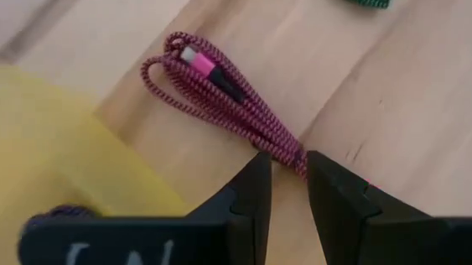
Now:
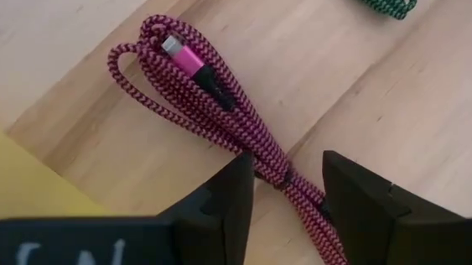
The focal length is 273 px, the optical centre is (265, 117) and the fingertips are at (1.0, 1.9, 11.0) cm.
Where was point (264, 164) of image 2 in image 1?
[277, 147]
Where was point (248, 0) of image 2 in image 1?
[248, 13]
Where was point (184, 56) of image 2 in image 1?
[199, 61]
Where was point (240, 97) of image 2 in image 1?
[248, 91]
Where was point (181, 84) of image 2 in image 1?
[199, 83]
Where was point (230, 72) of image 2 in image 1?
[239, 71]
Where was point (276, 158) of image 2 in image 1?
[286, 140]
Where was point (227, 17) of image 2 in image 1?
[233, 27]
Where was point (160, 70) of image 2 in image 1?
[181, 74]
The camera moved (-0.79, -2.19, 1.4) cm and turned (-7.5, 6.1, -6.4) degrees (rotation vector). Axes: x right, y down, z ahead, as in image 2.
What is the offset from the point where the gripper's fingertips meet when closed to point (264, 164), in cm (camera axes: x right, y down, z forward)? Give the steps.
Match in image 1: (277, 147)
Lens distortion: small
Without the rotation = (277, 147) rotated by (7.5, -6.1, 6.4) degrees = (247, 111)
Disparity in y = 111 - 164 = -53 px
Pixels from centre = 111 - 117 = -6 px
Depth = (focal length * move down - pixels from centre * move ahead) / disparity = (273 * (-2.19) - (-6) * 1.4) / (-53) = (-597.87 - (-8.4)) / (-53) = -589.47 / (-53) = 11.1 cm
Right of the camera = (x - centre x) * depth / focal length = (264 - 265) * 11.1 / 273 = 0.0 cm
Down from the camera = (y - centre y) * depth / focal length = (164 - 117) * 11.1 / 273 = 1.9 cm
Offset = (right, down, depth) - fingertips = (0.0, 1.9, 11.1) - (1.0, 1.9, 11.0) = (-1.0, 0.0, 0.1) cm
Between the fingers? yes
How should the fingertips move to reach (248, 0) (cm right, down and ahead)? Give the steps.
Match in image 1: (248, 13)
Lens distortion: small
Without the rotation = (248, 13) rotated by (7.5, -6.1, 6.4) degrees = (231, -35)
Disparity in y = -35 - 0 = -35 px
Pixels from centre = -35 - 117 = -152 px
Depth = (focal length * move down - pixels from centre * move ahead) / disparity = (273 * (-2.19) - (-152) * 1.4) / (-35) = (-597.87 - (-212.8)) / (-35) = -385.07 / (-35) = 11.0 cm
Right of the camera = (x - centre x) * depth / focal length = (248 - 265) * 11.0 / 273 = -0.7 cm
Down from the camera = (y - centre y) * depth / focal length = (0 - 117) * 11.0 / 273 = -4.7 cm
Offset = (right, down, depth) - fingertips = (-0.7, -4.7, 11.0) - (1.0, 1.9, 11.0) = (-1.7, -6.6, 0.0) cm
Between the fingers? no
